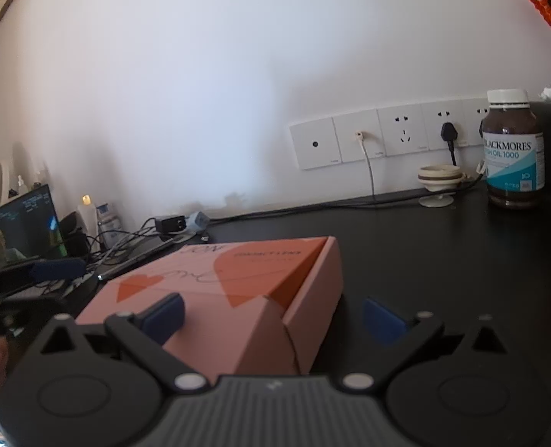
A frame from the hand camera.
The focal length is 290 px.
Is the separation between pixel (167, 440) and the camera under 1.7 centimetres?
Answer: no
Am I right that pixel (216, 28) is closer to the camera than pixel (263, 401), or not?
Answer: no
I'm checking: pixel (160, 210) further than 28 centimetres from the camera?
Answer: yes
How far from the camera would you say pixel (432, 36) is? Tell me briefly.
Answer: The z-distance from the camera to pixel (432, 36) is 38.2 centimetres.
